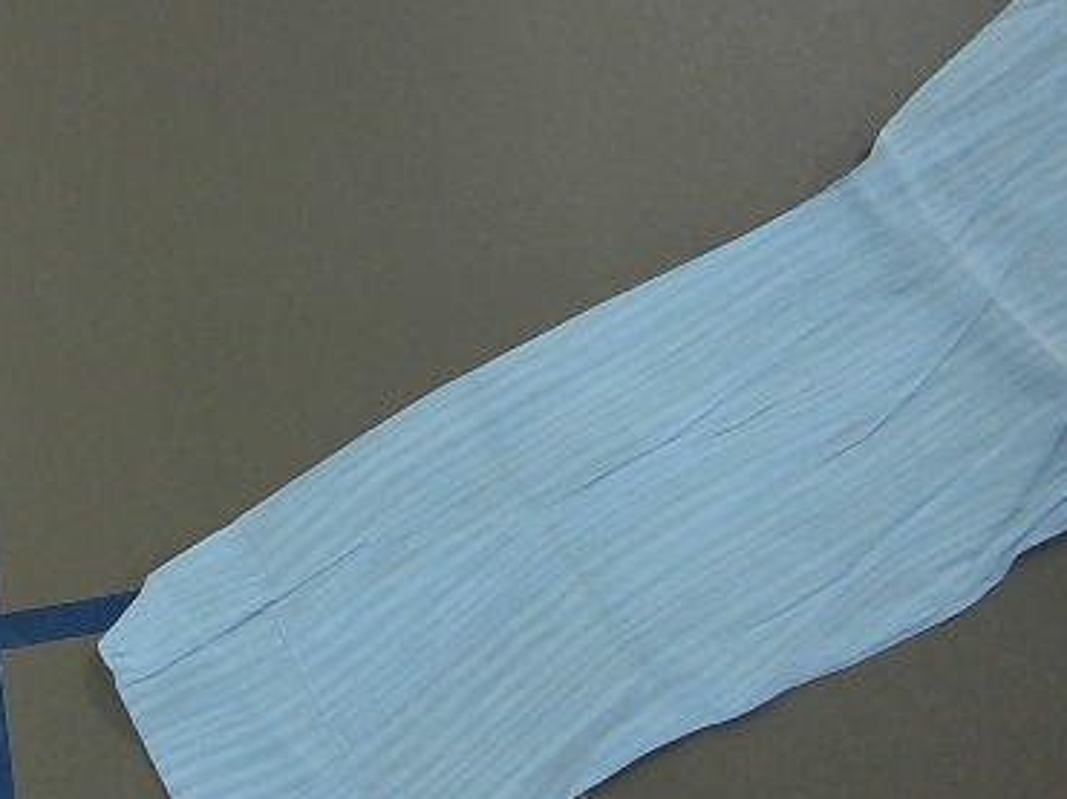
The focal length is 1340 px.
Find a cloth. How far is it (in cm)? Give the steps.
Pixel: (765, 465)
Edges: (695, 263), (945, 616)
Span in pixels = sqrt((945 - 695)^2 + (616 - 263)^2) = 433 px
Physical span: about 13.2 cm
Distance from the camera = focal length * physical span / span in pixels = 1340 * 13.2 / 433 = 40.8 cm
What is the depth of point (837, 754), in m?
0.397
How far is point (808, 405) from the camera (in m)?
0.422
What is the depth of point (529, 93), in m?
0.443
